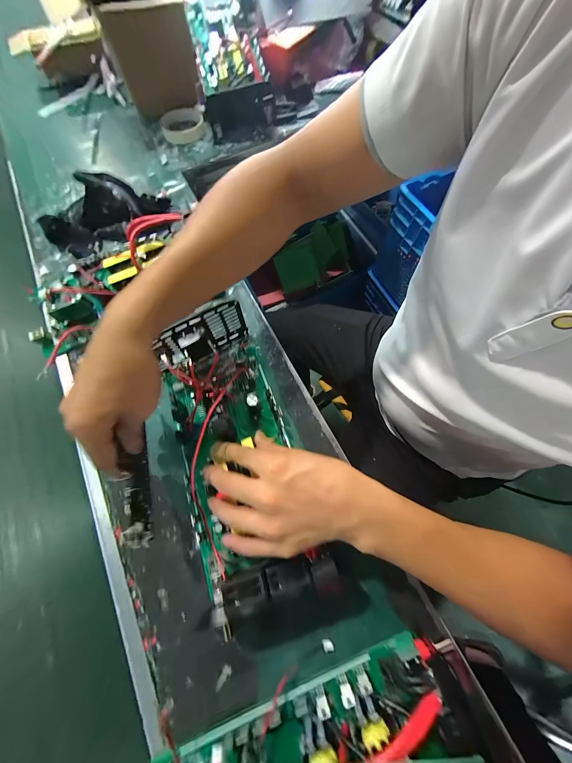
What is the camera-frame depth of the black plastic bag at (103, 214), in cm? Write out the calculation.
Opposite edges: (72, 256), (163, 195)
True size parallel to the image plane ≈ 17.6 cm
Apparent size = √((163 - 72)² + (256 - 195)²) = 110 px
Focal length ≈ 250 px
Depth = focal length × true size / apparent size = 250 × 17.6 / 110 = 40.0 cm
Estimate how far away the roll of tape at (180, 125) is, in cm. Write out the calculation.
Opposite edges: (162, 132), (204, 121)
True size parallel to the image plane ≈ 8.9 cm
Apparent size = √((204 - 162)² + (132 - 121)²) = 43 px
Depth = focal length × true size / apparent size = 250 × 8.9 / 43 = 51.7 cm
